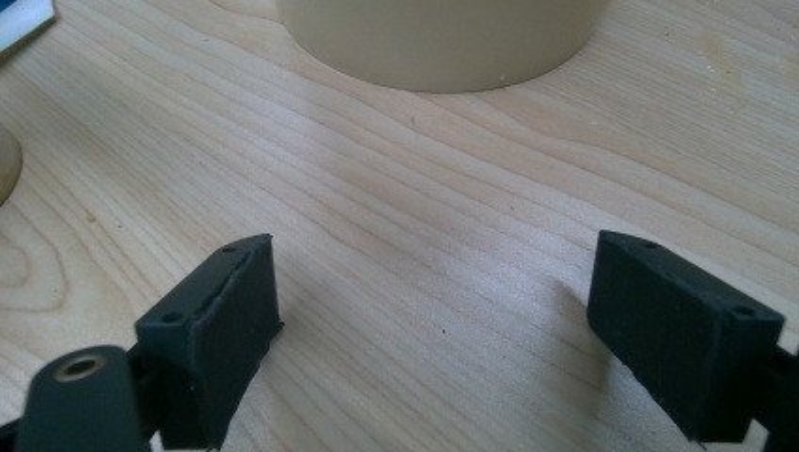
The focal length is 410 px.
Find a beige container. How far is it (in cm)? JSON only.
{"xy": [440, 46], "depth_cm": 12.6}
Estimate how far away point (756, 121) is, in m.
0.135
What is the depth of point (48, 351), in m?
0.098
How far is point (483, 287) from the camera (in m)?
0.107
